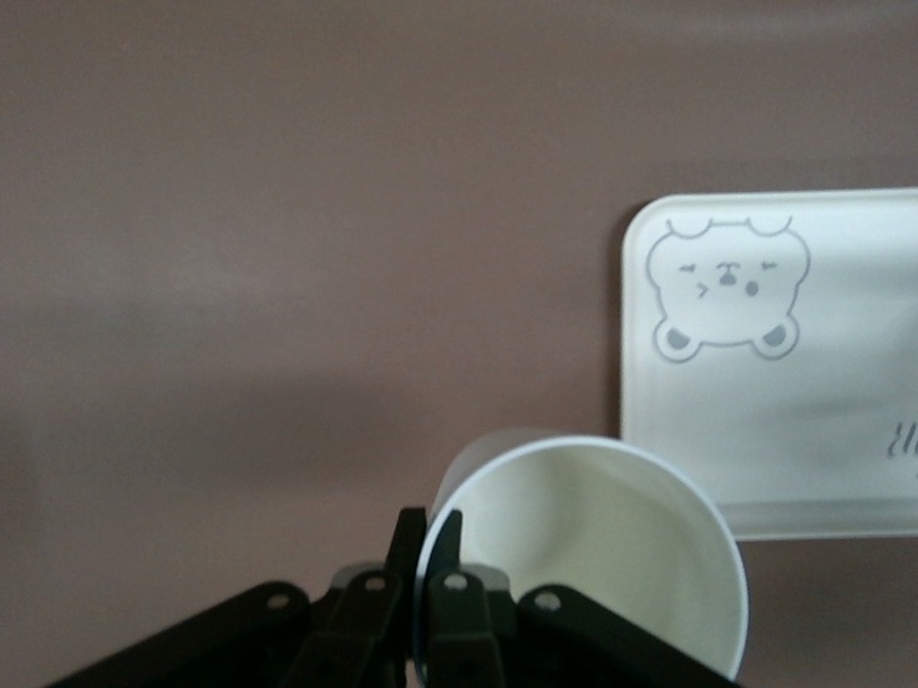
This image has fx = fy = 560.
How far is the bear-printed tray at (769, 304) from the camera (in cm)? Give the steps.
Actual size ≈ 22.3 cm
Opposite edges: (769, 194), (769, 538)
Size in the image = 538 − 194 = 344 px
Distance from the camera = focal length × actual size / size in the image = 560 × 22.3 / 344 = 36.3 cm
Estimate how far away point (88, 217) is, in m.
0.35
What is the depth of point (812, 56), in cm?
33.4
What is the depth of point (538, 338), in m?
0.36
